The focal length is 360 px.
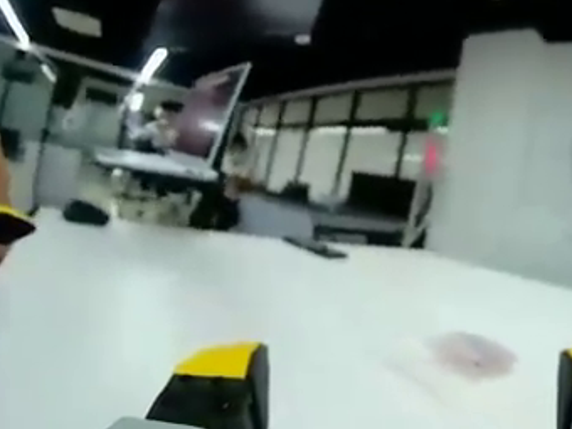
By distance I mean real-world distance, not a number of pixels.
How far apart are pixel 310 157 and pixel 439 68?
7.373 ft

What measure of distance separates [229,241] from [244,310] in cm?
39.2

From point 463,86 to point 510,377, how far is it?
10.257 feet

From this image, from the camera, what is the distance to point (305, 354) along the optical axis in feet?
1.063

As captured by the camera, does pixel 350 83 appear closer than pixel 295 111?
Yes

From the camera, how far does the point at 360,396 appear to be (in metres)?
0.256

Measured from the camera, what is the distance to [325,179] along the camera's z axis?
4.877 metres

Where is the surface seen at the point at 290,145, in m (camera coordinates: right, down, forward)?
(0.046, -1.056, 5.492)

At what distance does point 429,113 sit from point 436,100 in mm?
185

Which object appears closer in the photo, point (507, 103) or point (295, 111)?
point (507, 103)

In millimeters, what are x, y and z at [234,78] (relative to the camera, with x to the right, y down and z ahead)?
(-133, -303, 778)

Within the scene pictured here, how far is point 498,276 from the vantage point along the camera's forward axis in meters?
0.884

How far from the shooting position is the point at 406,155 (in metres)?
4.010

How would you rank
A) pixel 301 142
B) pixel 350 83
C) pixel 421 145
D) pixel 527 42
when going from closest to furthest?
pixel 527 42
pixel 421 145
pixel 350 83
pixel 301 142

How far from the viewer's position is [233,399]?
0.083m

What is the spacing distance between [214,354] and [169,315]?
26.3 cm

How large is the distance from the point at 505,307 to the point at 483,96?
268.9 centimetres

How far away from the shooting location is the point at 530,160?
230.5 centimetres

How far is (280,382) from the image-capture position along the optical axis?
0.265m

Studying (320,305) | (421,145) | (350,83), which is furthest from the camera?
(350,83)

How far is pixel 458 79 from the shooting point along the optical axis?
110.88 inches

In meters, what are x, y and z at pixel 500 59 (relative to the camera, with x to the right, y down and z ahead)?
(1.805, -1.385, 2.495)

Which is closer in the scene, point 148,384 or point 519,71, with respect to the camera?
point 148,384
